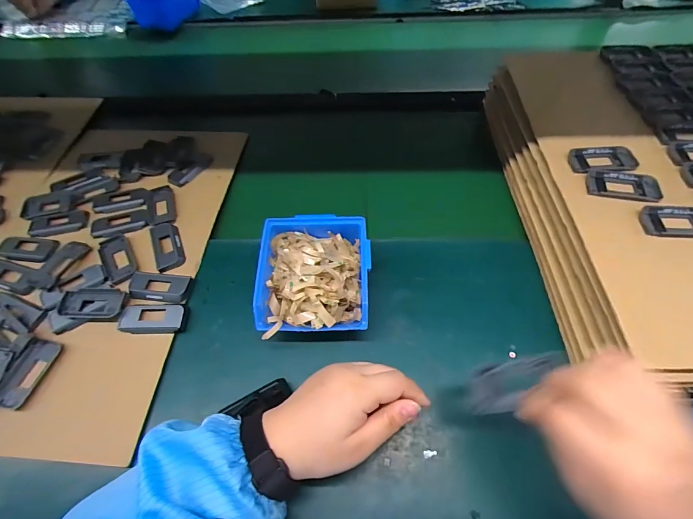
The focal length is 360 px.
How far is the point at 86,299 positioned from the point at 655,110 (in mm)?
773

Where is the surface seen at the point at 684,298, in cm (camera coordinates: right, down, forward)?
(32.0, 3.7, 33.8)

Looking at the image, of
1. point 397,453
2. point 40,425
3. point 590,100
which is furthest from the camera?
point 590,100

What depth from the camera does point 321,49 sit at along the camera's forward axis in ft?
2.533

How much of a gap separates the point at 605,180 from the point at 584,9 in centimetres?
65.8

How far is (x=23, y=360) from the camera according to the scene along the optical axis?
0.402 meters

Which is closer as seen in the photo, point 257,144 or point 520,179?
point 520,179

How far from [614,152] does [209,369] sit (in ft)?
1.805

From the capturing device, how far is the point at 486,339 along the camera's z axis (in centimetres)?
41.0

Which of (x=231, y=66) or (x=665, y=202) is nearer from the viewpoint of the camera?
(x=665, y=202)

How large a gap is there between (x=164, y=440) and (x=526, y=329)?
381 millimetres

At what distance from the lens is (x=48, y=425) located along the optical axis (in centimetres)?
45.5

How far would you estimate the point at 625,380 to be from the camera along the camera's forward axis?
0.229m

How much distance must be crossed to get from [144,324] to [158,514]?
0.220 metres

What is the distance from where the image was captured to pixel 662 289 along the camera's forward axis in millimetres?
346

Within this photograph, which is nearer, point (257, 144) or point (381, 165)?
point (257, 144)

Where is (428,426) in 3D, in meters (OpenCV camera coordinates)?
(0.083, 0.170, 0.365)

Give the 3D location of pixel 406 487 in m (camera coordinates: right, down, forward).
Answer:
(0.056, 0.215, 0.338)

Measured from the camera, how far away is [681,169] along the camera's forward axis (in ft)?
1.409

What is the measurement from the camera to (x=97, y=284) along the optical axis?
44.0 cm

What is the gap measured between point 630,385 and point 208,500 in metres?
0.303

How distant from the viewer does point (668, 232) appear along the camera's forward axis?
38.3 centimetres

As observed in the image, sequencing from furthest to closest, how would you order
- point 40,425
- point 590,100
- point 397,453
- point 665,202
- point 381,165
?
point 381,165 → point 590,100 → point 40,425 → point 665,202 → point 397,453
